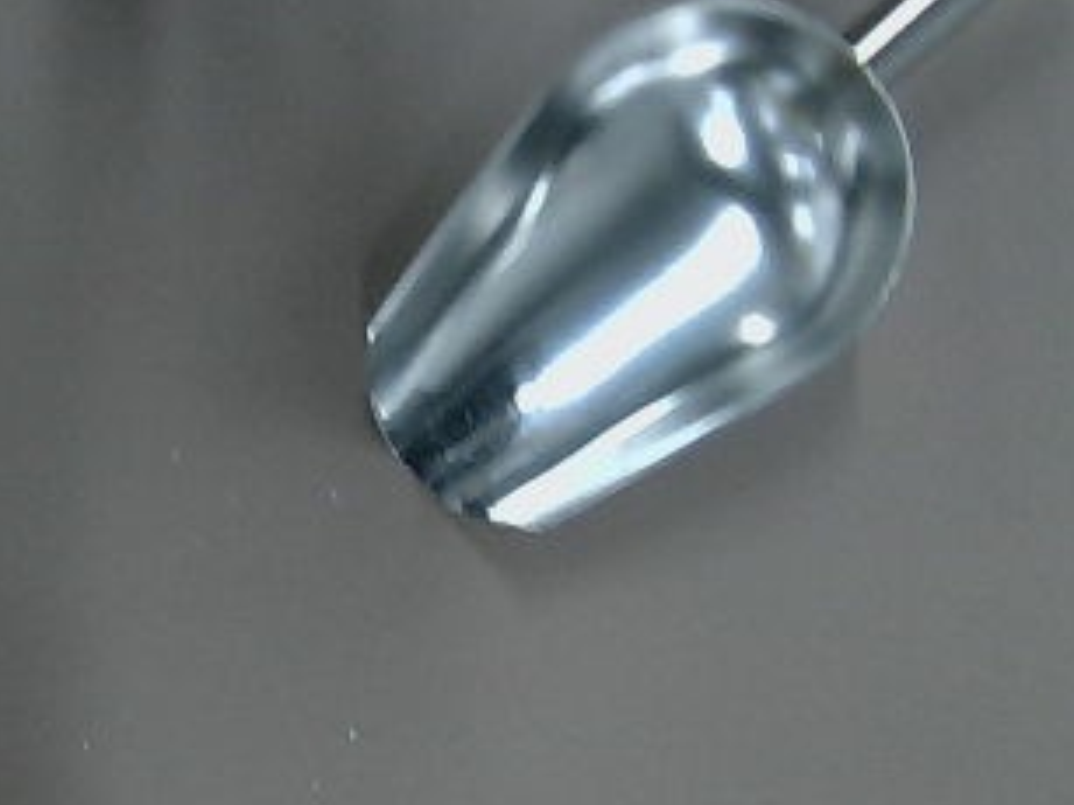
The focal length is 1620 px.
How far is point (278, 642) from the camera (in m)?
0.430
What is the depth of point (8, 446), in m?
0.434
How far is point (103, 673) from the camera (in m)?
0.428
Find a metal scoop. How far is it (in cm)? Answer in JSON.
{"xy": [683, 232], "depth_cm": 41.3}
